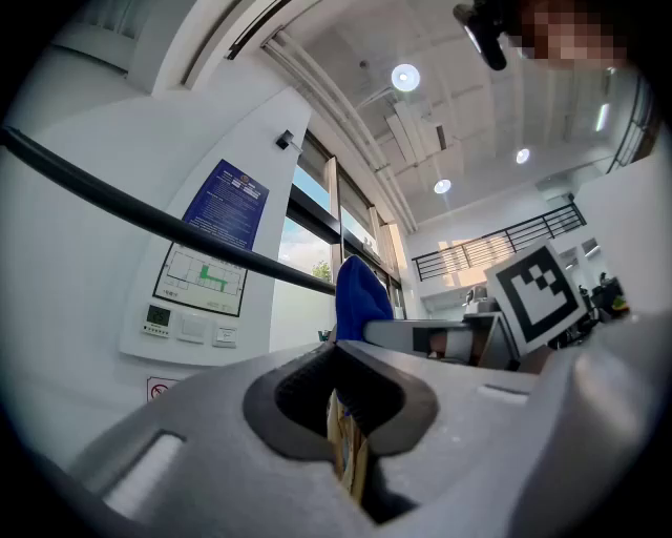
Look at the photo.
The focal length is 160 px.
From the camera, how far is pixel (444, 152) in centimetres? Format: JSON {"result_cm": 309.3}
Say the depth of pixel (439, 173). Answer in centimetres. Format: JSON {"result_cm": 365.4}
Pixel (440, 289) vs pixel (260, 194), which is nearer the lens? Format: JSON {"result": "pixel (260, 194)"}
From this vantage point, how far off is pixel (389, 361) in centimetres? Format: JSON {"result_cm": 7.6}
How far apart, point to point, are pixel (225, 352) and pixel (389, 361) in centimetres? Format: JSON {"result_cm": 58.3}
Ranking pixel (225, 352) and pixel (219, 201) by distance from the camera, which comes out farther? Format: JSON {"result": "pixel (219, 201)"}
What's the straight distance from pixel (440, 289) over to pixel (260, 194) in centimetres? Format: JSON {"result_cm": 474.7}
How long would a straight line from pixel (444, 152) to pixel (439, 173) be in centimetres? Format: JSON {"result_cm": 65.1}
